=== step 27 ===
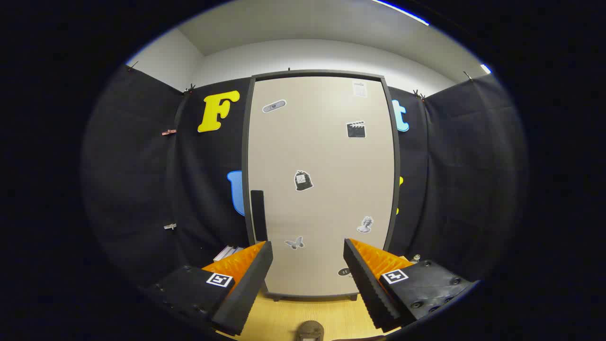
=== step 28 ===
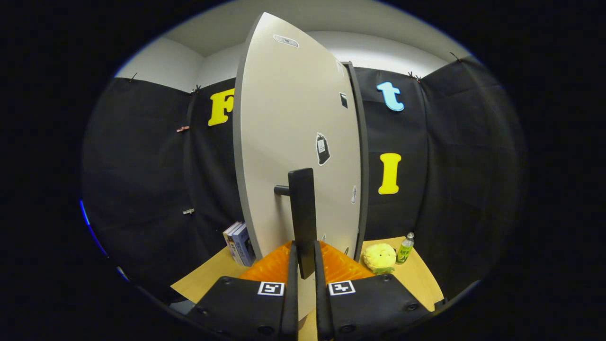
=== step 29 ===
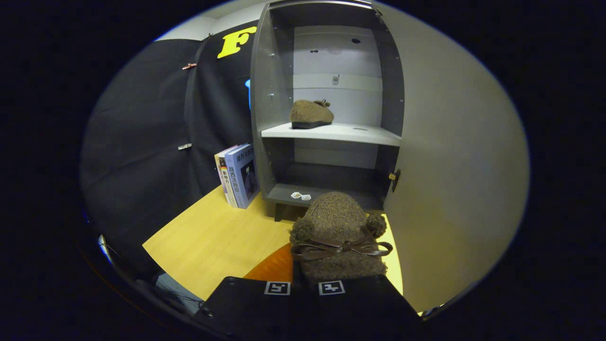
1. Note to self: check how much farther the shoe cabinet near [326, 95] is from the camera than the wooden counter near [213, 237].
11.4 cm.
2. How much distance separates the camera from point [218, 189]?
70.5 cm.
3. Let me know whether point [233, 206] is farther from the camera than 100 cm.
Nope.
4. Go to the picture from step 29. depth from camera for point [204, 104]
70.1 cm.
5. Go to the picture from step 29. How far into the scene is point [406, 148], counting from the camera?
26.3 cm.
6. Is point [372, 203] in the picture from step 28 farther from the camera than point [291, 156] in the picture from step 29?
Yep.
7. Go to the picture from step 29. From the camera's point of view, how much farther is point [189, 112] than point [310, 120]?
35.2 cm.
